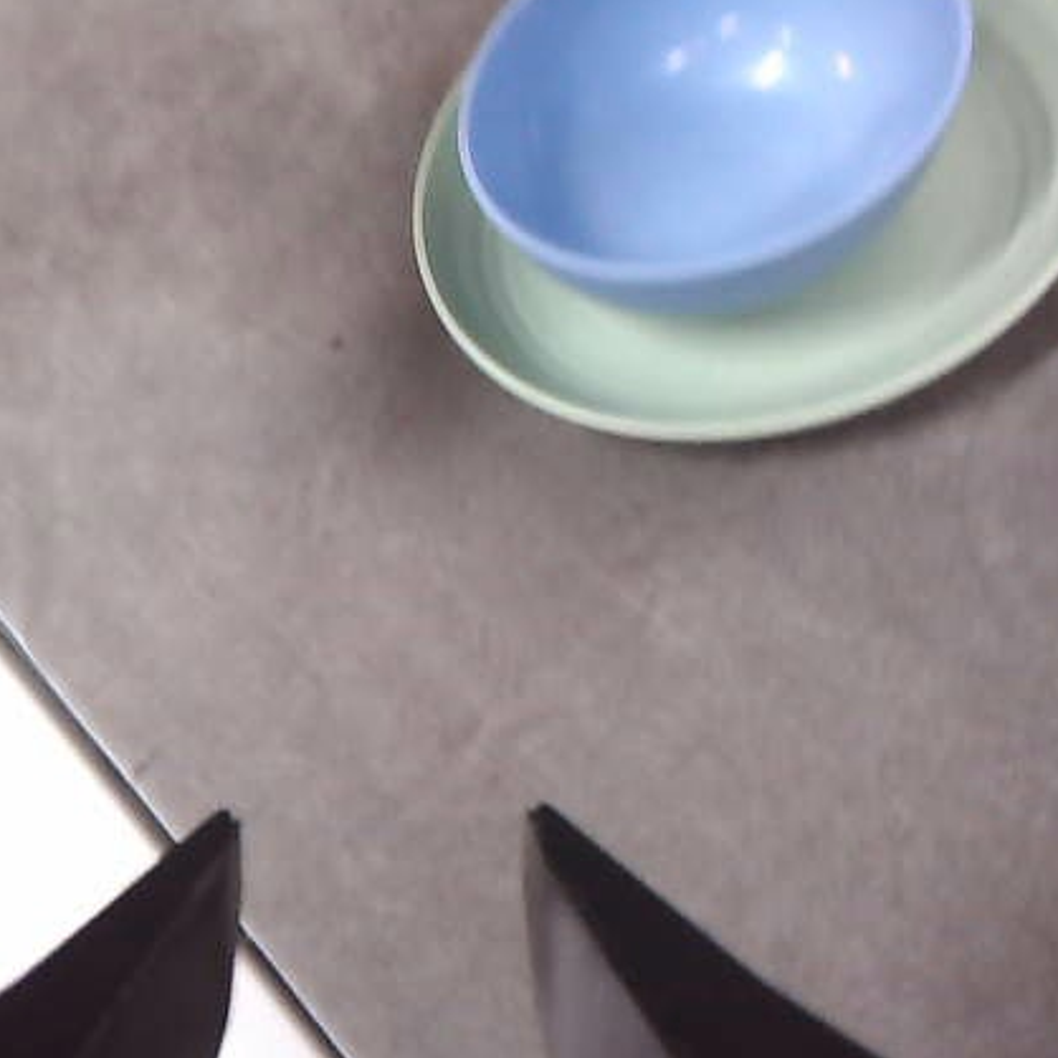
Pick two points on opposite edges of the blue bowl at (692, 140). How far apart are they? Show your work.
Actual span ≈ 12.7 cm
Edge pixels: (459, 141), (935, 141)
Apparent span = 935 − 459 = 476 px
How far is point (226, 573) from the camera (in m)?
0.379
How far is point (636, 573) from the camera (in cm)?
32.7
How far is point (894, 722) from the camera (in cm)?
28.6
